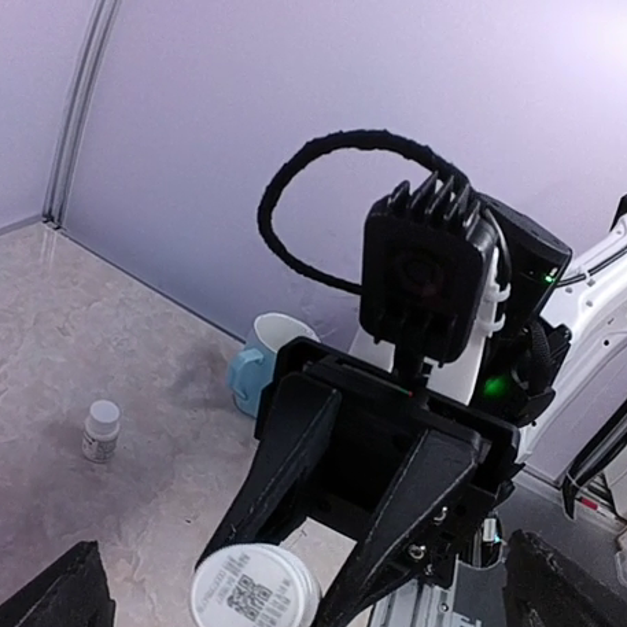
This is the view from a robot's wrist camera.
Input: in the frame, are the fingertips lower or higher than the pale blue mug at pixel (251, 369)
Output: Lower
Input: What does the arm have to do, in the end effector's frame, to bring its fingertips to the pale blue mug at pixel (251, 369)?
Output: Left: 53 millimeters, down: 182 millimeters, forward: 390 millimeters
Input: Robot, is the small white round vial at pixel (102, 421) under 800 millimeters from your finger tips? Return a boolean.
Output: True
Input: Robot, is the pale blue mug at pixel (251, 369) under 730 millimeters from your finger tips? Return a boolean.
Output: True
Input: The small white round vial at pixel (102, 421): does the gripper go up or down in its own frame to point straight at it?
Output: Down
